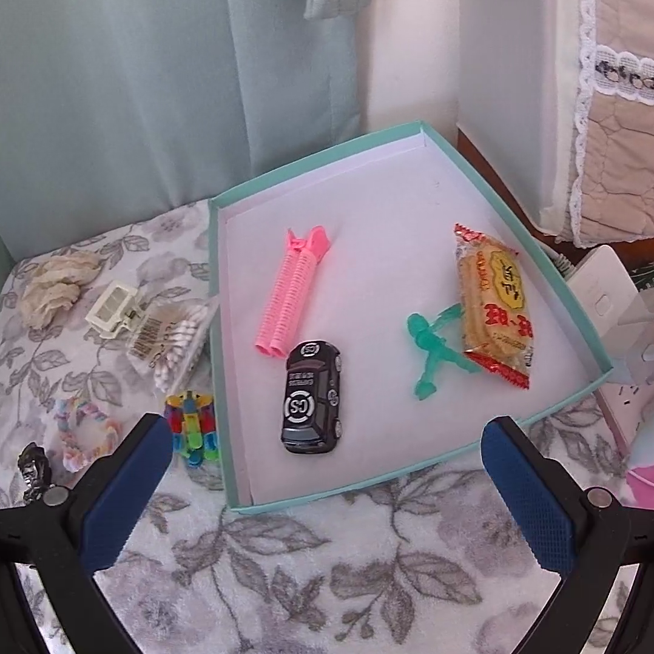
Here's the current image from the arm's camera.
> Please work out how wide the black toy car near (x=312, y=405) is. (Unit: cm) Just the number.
3.4
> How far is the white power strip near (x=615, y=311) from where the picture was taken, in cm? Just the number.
23.5
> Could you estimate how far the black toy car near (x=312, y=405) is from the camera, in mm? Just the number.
203
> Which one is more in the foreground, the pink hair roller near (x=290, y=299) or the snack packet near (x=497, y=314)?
snack packet
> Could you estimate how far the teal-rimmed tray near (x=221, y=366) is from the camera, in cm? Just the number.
24.8
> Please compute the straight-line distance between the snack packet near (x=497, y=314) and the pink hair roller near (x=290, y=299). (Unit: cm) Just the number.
13.7
